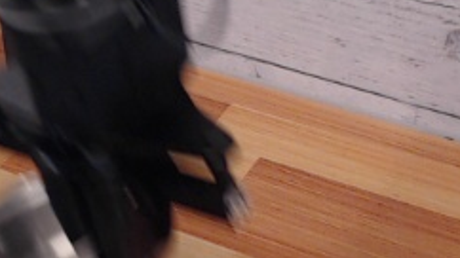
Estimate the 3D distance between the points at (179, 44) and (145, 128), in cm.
3.6
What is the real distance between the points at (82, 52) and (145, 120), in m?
0.032
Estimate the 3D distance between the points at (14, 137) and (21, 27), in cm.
7.4
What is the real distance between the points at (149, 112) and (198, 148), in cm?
2.5
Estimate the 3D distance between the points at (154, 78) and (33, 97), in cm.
3.8
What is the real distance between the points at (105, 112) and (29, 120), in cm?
5.2
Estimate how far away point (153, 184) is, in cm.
35.9
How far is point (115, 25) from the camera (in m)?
0.332
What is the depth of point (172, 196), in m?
0.358
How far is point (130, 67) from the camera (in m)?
0.345
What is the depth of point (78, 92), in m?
0.337
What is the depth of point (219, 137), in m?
0.338
